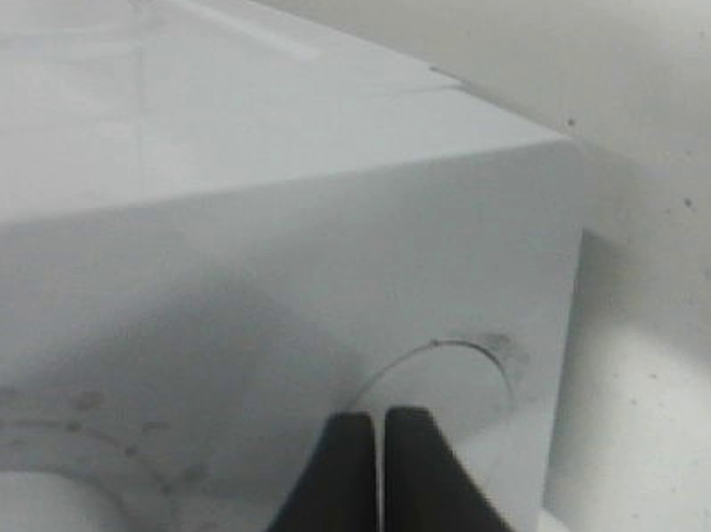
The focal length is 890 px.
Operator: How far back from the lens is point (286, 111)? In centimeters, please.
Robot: around 13.7 centimeters
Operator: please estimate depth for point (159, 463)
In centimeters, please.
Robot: around 10.8 centimeters
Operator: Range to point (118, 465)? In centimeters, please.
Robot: around 10.5 centimeters
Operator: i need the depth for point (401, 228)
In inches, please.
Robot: around 4.5 inches
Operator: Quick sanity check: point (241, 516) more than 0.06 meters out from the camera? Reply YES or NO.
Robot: YES
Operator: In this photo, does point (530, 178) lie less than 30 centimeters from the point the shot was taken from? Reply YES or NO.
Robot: YES
